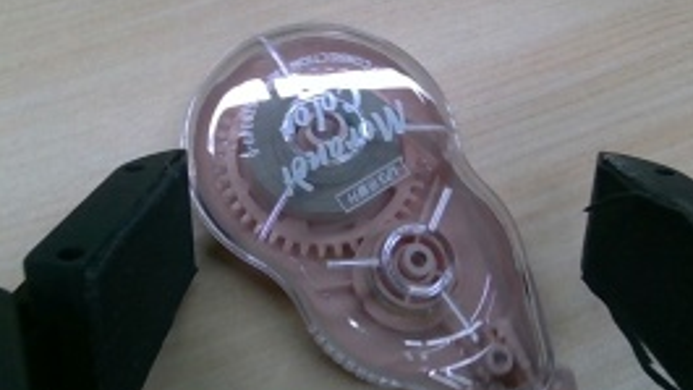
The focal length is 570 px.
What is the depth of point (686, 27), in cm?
14.5
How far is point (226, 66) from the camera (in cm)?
10.6
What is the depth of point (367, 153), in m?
0.10
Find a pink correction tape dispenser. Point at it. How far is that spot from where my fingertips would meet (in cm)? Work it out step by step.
Where the fingertips would meet: at (388, 195), depth ≈ 11.4 cm
Pink correction tape dispenser: at (370, 236), depth ≈ 9.1 cm
Forward = object depth − fingertip depth = 9.1 − 11.4 = -2.3 cm
Right of the fingertips ≈ -0.5 cm
Down from the fingertips ≈ 0.5 cm
Distance = √(forward² + right² + down²) = √((-2.3)² + (-0.5)² + 0.5²) = 2.4 cm
